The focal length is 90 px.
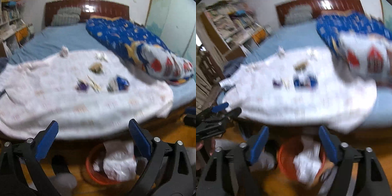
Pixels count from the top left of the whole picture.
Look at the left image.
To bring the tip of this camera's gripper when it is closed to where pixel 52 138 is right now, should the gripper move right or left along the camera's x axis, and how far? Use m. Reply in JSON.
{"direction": "left", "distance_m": 0.045}

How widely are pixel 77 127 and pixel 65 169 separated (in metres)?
0.48

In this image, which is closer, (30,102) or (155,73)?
(30,102)

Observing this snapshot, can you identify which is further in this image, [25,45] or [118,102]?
[25,45]

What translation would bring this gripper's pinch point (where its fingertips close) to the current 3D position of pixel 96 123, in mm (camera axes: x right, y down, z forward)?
(5, 31, 102)

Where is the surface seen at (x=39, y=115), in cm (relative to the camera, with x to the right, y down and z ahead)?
(-15.5, 4.6, 20.9)

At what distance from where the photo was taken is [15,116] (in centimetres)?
19.9

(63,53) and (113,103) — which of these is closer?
(113,103)

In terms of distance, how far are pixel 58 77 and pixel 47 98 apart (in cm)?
13.3

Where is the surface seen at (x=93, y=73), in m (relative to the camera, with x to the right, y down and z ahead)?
(-0.021, -0.112, 0.414)

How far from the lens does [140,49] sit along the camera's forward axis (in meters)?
0.36

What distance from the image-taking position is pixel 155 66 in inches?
13.06

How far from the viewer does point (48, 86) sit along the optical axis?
0.33 m

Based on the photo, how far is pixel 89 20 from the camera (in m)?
1.11

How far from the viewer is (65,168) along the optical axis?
0.47 m

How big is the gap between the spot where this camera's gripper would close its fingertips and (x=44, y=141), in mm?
72

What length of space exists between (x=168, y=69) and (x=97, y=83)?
1.126ft

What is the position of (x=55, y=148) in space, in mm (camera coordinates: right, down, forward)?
(-326, 401, 598)

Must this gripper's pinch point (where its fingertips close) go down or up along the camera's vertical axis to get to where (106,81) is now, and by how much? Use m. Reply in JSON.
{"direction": "up", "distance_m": 0.101}

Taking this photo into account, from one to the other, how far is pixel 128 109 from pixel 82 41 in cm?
69.5

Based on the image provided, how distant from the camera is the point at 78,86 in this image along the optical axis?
12.75 inches

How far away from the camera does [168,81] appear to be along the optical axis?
0.38 meters

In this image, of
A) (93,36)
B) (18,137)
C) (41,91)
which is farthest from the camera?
(93,36)

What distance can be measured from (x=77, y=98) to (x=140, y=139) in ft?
0.69

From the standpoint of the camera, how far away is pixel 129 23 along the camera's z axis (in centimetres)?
105.1

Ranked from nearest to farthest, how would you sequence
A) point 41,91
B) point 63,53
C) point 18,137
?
point 18,137 < point 41,91 < point 63,53

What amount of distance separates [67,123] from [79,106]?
0.169ft
